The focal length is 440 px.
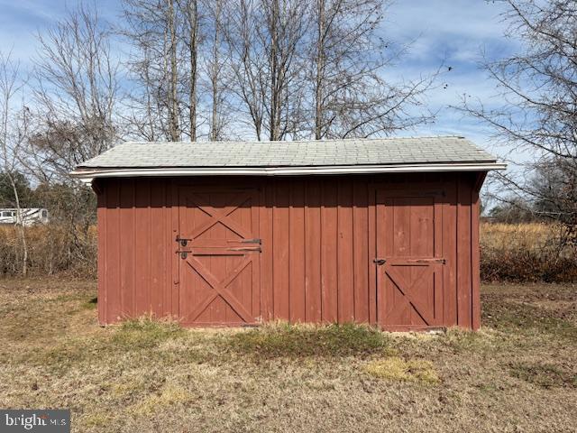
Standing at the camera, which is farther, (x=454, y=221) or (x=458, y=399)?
(x=454, y=221)

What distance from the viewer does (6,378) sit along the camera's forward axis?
15.4ft

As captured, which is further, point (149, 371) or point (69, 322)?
point (69, 322)

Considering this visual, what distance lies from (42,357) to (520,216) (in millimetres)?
12096

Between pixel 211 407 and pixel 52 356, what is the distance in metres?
2.68

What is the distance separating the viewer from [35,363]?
5164 mm

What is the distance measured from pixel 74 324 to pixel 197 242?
2556mm

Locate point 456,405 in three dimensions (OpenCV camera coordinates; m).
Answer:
(1.50, 1.68, 3.92)

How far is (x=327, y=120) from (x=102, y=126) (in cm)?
754

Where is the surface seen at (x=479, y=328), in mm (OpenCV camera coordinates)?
(2760, 1625, 6367)

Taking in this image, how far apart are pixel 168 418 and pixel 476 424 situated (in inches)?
99.8

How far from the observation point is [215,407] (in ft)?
12.9

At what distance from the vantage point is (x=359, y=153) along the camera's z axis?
6789mm

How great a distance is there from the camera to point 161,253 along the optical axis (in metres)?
6.67

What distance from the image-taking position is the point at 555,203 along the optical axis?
1210cm

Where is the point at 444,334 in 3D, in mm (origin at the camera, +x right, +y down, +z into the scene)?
(2197, 1662, 6215)

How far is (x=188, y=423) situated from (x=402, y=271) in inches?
151

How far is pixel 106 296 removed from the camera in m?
6.71

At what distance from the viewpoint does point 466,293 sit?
6.31m

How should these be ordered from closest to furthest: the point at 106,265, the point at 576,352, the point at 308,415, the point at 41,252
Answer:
the point at 308,415 < the point at 576,352 < the point at 106,265 < the point at 41,252

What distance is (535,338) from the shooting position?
6117 millimetres

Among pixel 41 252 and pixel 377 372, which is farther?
pixel 41 252

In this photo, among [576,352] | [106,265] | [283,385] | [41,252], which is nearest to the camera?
[283,385]
